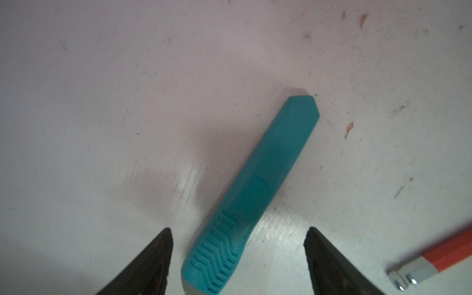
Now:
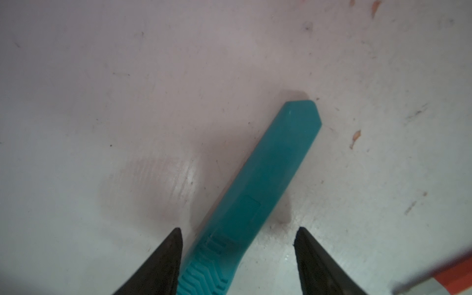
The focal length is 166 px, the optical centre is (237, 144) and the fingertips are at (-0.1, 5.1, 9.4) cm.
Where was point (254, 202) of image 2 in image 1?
[262, 183]
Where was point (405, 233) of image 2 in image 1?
[395, 215]
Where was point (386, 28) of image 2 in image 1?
[372, 37]
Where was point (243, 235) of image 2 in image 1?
[252, 212]
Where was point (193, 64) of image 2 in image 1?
[211, 65]
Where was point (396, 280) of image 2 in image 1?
[388, 259]
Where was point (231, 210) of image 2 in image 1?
[242, 189]
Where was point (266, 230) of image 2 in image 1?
[271, 211]
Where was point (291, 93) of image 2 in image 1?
[293, 90]
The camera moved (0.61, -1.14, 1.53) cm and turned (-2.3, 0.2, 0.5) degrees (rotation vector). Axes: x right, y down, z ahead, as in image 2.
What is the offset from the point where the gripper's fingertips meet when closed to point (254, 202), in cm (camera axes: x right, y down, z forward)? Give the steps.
Match in image 1: (262, 183)
Lens distortion: small
With the camera's turn undone = (262, 183) rotated by (2.3, -0.2, -0.5) degrees = (262, 176)
Shift in y = 176 − 202 = -26 px
Pixels from centre = 176 − 144 = 32 px
Depth = (focal length × move down − pixels from centre × move ahead) ÷ shift = (166 × (-1.14) − 32 × 1.53) ÷ (-26) = (-189.24 − 48.96) ÷ (-26) = -238.2 ÷ (-26) = 9.2 cm
Right of the camera ≈ 0.9 cm
Down from the camera ≈ 3.0 cm
Offset = (right, down, depth) − fingertips = (0.9, 3.0, 9.2) − (-0.1, 5.1, 9.4) = (1.0, -2.1, -0.2) cm
Between the fingers? no
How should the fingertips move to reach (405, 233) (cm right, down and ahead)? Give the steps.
Match in image 1: (395, 215)
Lens distortion: small
With the camera's turn undone = (395, 215) rotated by (2.3, -0.2, -0.5) degrees = (392, 206)
Shift in y = 206 − 233 = -27 px
Pixels from centre = 206 − 144 = 62 px
Depth = (focal length × move down − pixels from centre × move ahead) ÷ shift = (166 × (-1.14) − 62 × 1.53) ÷ (-27) = (-189.24 − 94.86) ÷ (-27) = -284.1 ÷ (-27) = 10.5 cm
Right of the camera ≈ 10.7 cm
Down from the camera ≈ 5.3 cm
Offset = (right, down, depth) − fingertips = (10.7, 5.3, 10.5) − (-0.1, 5.1, 9.4) = (10.8, 0.2, 1.1) cm
Between the fingers? no
